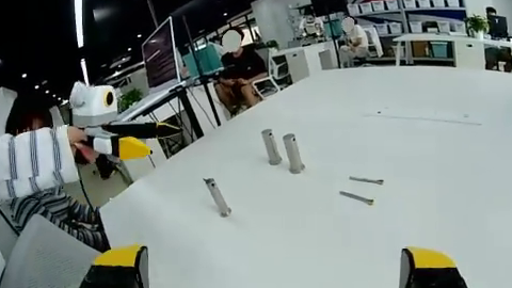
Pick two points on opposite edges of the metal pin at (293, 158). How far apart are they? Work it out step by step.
Physical span ~ 6.8 cm
Edge pixels: (285, 134), (298, 172)
Span in the image = sqrt((298 - 285)**2 + (172 - 134)**2) = 40 px
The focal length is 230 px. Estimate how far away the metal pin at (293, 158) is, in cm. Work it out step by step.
Depth = focal length * physical span / span in the image = 230 * 6.8 / 40 = 39.1 cm
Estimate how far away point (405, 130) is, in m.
0.384
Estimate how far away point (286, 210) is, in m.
0.305
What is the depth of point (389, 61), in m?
3.885
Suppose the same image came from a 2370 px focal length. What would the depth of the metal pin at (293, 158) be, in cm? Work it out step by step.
Depth = focal length * physical span / span in the image = 2370 * 6.8 / 40 = 402.9 cm
